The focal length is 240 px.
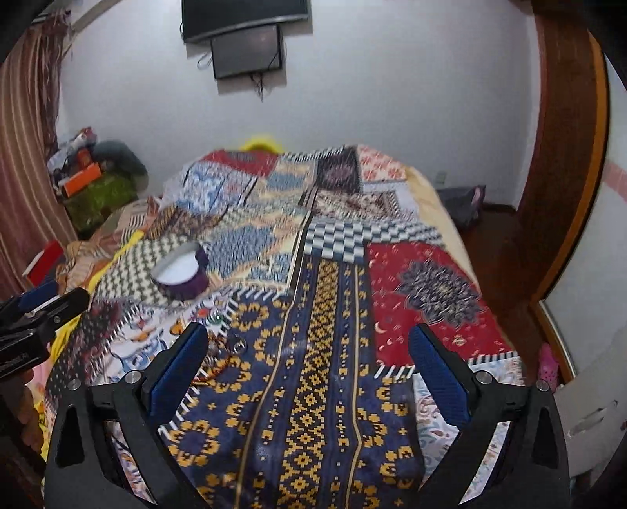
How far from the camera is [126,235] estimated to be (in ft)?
2.786

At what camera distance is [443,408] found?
0.222ft

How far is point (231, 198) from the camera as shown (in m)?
0.610

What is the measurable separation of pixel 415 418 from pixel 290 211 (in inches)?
15.08

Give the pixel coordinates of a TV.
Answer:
[243, 15]

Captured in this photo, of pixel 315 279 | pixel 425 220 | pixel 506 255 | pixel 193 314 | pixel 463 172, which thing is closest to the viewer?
pixel 193 314

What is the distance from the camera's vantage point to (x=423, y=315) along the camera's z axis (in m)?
0.232

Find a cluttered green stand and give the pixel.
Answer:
(98, 192)

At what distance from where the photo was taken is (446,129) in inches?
48.28

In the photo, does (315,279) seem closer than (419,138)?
Yes

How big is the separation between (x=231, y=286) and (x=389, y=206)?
1.453 feet

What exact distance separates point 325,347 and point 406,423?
0.100 meters

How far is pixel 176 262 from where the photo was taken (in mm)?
360

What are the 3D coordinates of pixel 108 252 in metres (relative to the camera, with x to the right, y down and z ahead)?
(-0.842, -0.027, 0.783)

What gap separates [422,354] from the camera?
0.093 metres

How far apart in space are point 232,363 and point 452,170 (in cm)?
180.4

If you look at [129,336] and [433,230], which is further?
[433,230]

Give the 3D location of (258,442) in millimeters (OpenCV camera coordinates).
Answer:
(-30, 118, 120)

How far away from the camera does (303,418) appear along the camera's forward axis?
0.473 feet
